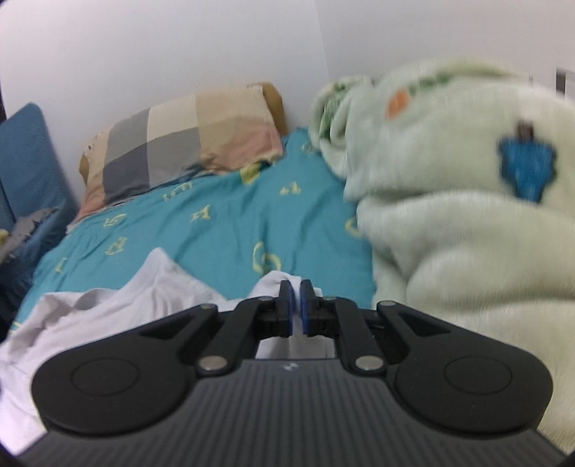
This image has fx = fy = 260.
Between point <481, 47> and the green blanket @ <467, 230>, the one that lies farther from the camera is point <481, 47>.
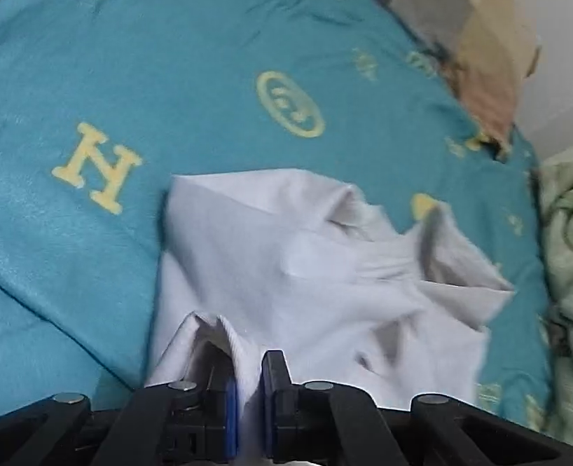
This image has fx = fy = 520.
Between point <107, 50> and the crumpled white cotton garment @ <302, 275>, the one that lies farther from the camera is point <107, 50>.
